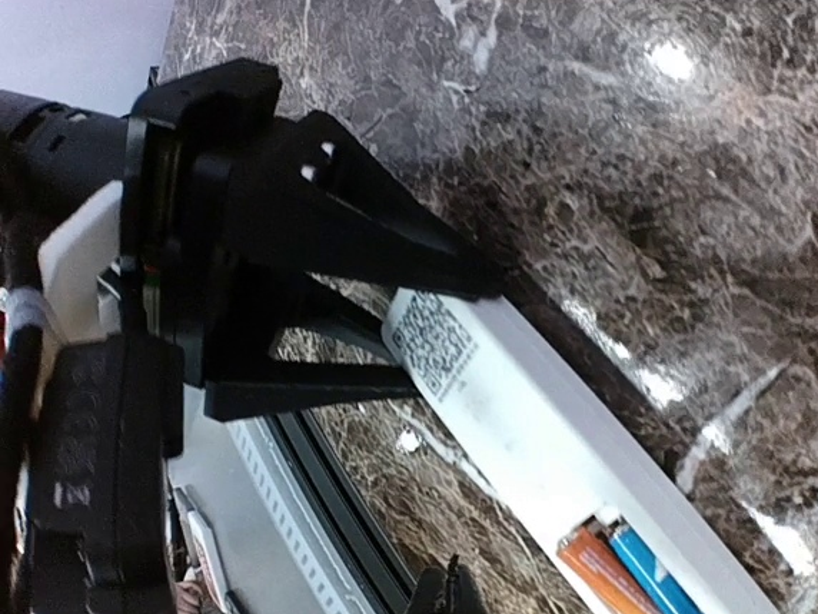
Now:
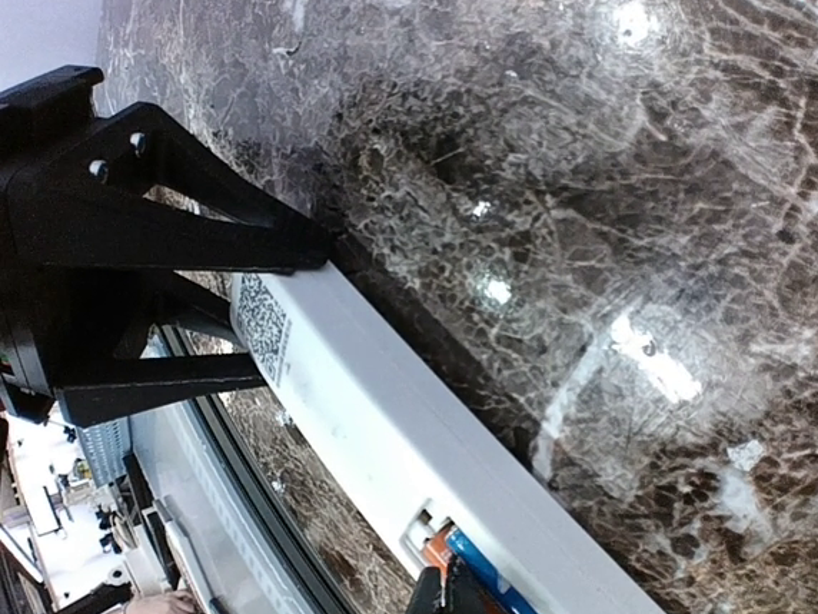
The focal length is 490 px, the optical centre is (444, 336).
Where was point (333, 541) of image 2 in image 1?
[428, 545]
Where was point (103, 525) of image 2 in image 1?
hidden
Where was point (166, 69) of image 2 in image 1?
[279, 69]
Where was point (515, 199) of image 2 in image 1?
[700, 272]
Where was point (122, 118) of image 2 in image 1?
[308, 124]
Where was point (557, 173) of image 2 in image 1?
[739, 260]
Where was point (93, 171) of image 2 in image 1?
[306, 175]
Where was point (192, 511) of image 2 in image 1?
[227, 504]
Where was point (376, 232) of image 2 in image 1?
[556, 275]
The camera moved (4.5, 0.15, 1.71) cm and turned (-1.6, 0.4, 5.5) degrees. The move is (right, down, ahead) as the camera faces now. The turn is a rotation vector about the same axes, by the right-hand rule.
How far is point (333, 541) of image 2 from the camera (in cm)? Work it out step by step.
In image 1: (428, 545)
Lens distortion: too large to triangulate
Depth ≈ 18.3 cm
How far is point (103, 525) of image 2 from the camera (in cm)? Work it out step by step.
In image 1: hidden, so can't triangulate
Depth ≈ 253.4 cm
